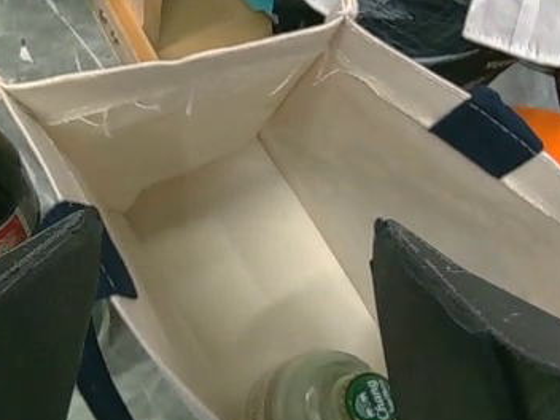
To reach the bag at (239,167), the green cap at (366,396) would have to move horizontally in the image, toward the left.
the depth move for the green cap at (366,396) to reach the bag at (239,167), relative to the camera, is farther
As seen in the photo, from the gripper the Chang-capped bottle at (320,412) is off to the right.
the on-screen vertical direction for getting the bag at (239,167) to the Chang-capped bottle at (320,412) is down
